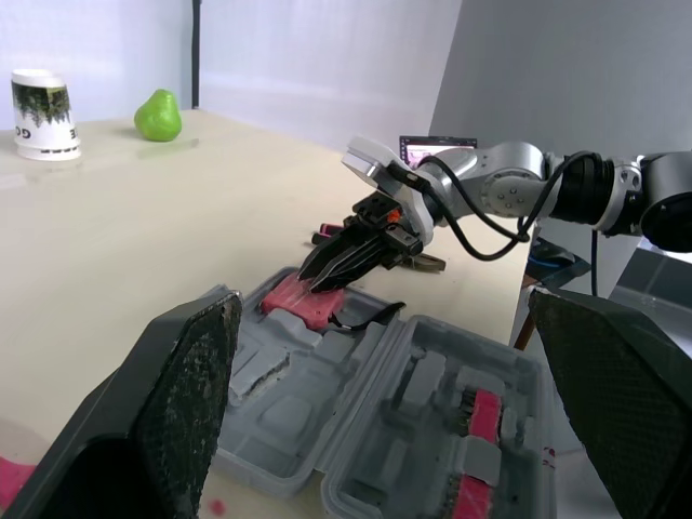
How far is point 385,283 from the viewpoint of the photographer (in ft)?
1.391

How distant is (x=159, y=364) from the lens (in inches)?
2.51

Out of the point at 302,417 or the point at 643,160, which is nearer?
the point at 302,417

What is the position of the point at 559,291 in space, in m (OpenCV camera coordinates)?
(0.048, 0.007, 0.097)

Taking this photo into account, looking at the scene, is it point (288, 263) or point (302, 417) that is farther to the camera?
point (288, 263)

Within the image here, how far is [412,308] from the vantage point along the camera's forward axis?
1.287 feet

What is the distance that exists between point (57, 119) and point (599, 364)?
2.248ft

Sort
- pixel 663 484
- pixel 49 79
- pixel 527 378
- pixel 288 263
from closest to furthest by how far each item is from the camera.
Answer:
pixel 663 484 → pixel 527 378 → pixel 288 263 → pixel 49 79

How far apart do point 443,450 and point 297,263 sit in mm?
231

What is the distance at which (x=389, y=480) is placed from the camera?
0.232m

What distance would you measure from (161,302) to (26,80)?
0.418 meters

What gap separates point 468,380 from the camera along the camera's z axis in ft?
1.001

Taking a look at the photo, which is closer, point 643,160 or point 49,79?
point 643,160

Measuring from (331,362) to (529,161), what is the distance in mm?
230

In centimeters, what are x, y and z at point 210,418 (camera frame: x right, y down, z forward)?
(-2.7, 3.0, 8.0)

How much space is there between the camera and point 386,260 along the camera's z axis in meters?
0.374

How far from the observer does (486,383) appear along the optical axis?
304mm

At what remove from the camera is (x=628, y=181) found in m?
0.339

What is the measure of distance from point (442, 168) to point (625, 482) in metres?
0.321

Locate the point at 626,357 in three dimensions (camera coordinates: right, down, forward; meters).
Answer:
(0.044, 0.016, 0.068)

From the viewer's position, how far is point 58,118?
56.1 centimetres

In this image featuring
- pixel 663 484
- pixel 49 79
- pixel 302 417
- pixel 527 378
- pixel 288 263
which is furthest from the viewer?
pixel 49 79

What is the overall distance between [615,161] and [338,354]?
0.909 feet
